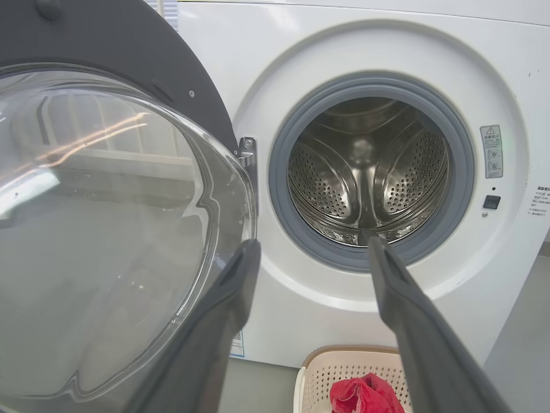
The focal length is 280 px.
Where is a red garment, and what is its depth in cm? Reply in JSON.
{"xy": [362, 394], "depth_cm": 40.8}
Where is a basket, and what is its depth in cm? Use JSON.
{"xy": [334, 363], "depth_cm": 54.8}
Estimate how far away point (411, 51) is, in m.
0.373
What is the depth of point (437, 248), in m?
0.488
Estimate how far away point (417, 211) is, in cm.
48.0
